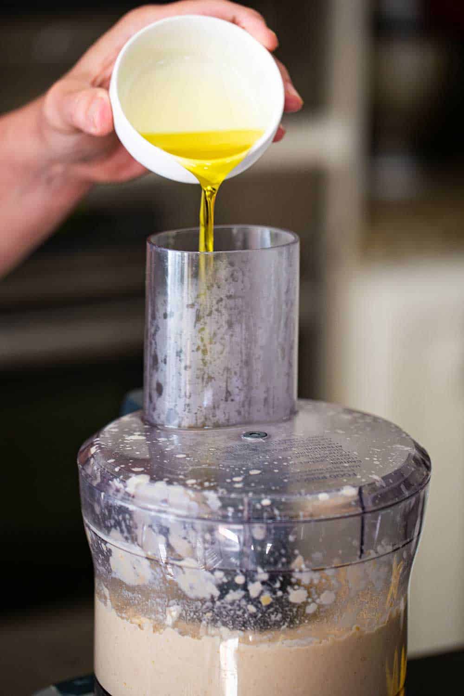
[INFO] the white ceramic bowl seen at (201,49)_width (centimetres): 9.2
[INFO] the food processor lid seen at (259,467) or the white ceramic bowl seen at (201,49) in front: food processor lid
[INFO] the food processor lid seen at (259,467) major axis length (centimetres): 16.9
